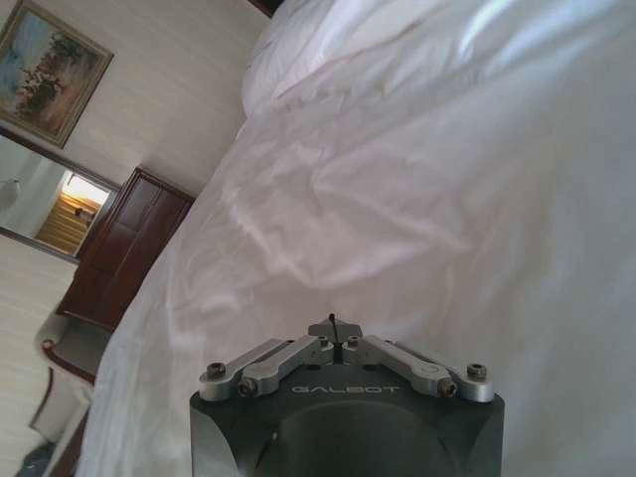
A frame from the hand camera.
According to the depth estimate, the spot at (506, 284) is 22.0 cm from the camera.
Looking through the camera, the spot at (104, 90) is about 278.3 cm away.
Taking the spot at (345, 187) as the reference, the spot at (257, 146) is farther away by 40.5 cm.
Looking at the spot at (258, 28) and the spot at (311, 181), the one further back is the spot at (258, 28).
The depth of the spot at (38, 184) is 274.2 cm.
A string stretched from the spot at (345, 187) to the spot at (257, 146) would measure 45.6 cm.
